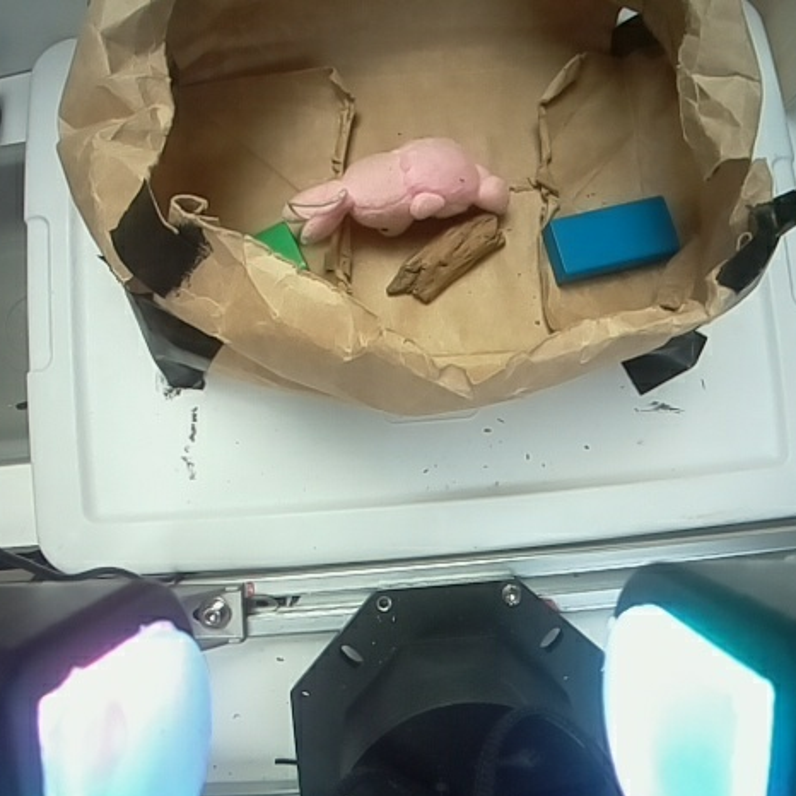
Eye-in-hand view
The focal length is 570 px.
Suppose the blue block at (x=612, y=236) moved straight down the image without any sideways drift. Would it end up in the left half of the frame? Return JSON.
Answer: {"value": "no"}
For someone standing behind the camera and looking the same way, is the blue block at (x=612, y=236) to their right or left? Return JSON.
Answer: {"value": "right"}
